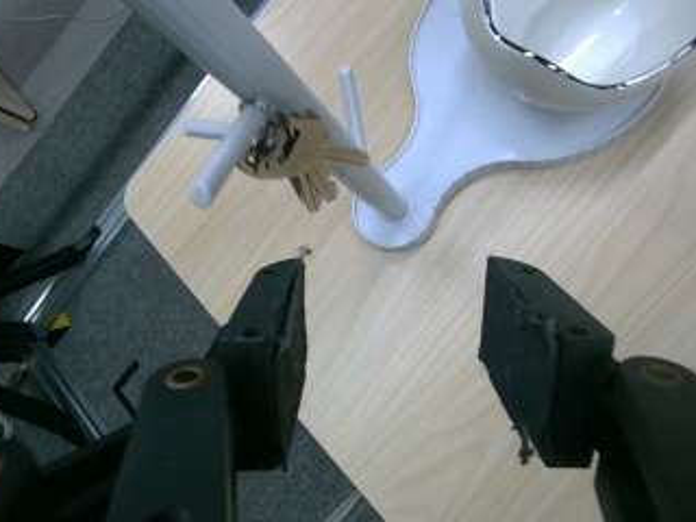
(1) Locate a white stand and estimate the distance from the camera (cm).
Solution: (257, 75), 15.0 cm
